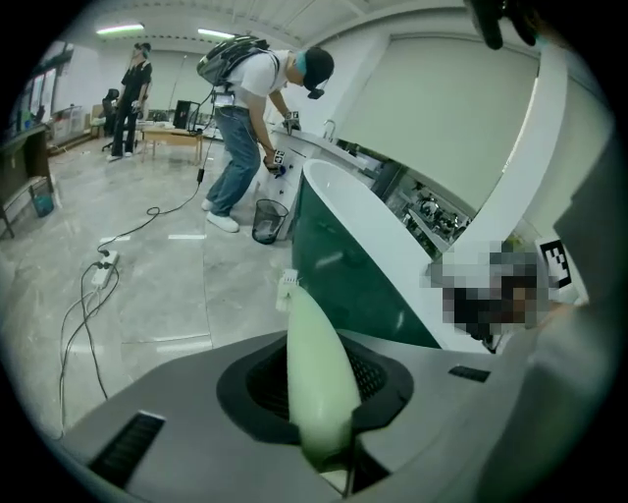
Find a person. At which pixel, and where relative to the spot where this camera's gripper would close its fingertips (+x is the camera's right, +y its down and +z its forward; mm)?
[256,129], offset (-383, -841, 646)

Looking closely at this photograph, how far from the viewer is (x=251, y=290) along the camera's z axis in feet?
2.500

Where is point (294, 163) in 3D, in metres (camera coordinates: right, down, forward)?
(-0.144, -0.630, 0.964)

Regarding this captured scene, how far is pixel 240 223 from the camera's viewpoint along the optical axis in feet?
3.749

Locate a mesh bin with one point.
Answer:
(269,221)

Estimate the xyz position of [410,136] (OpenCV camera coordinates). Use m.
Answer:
(0.752, -0.910, 0.868)

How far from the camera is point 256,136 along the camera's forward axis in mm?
801

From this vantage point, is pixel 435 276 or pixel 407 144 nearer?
pixel 435 276

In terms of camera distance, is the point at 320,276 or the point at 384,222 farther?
the point at 384,222

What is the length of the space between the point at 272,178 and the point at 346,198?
79.1cm

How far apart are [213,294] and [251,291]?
19.9 centimetres

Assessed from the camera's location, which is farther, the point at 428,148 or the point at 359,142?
the point at 359,142

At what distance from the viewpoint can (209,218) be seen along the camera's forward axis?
0.984 metres

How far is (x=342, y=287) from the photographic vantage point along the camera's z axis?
1.393 feet

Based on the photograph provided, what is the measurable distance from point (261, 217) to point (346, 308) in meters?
0.816

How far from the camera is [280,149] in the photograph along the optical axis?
1.140 metres

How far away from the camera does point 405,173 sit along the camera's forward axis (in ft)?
3.958

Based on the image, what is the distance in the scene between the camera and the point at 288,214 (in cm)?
109.2

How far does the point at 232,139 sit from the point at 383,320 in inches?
47.23
